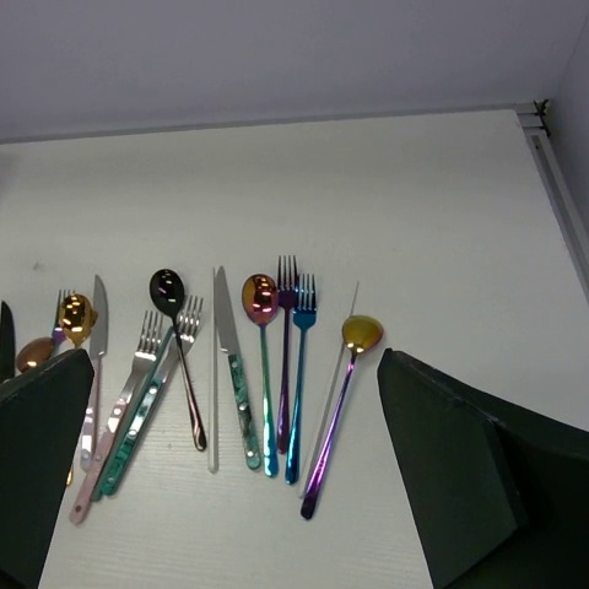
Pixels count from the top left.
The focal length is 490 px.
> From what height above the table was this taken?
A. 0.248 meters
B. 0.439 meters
B
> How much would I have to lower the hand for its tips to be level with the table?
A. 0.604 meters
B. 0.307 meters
B
